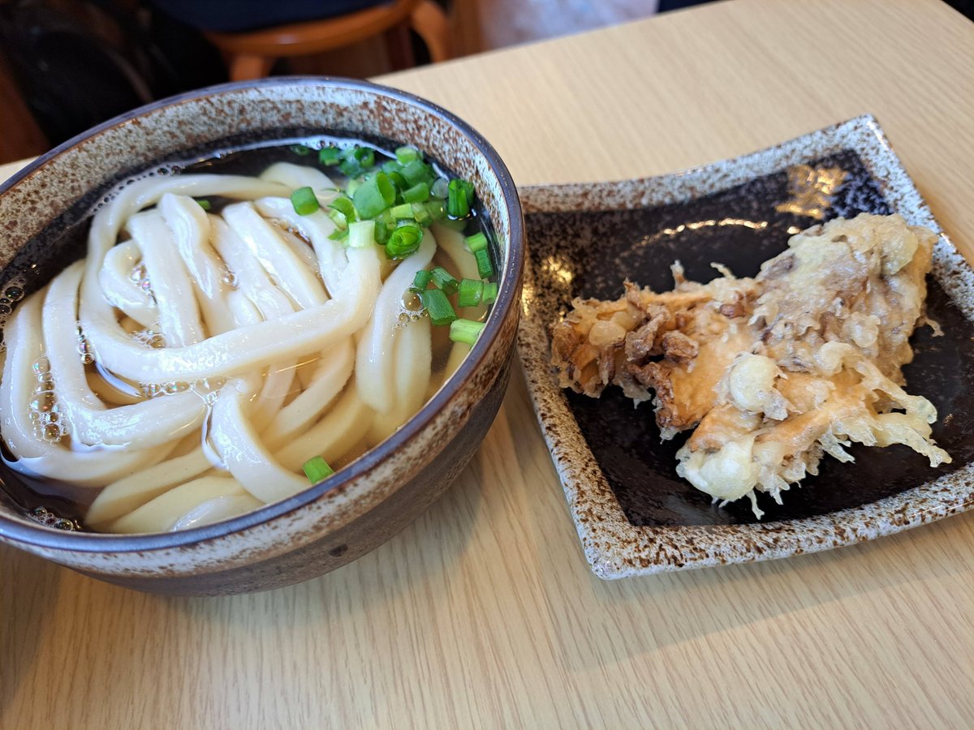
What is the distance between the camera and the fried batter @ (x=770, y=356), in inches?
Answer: 12.1in
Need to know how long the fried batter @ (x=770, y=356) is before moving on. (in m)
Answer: 0.127m
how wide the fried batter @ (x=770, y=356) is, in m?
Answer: 0.083m
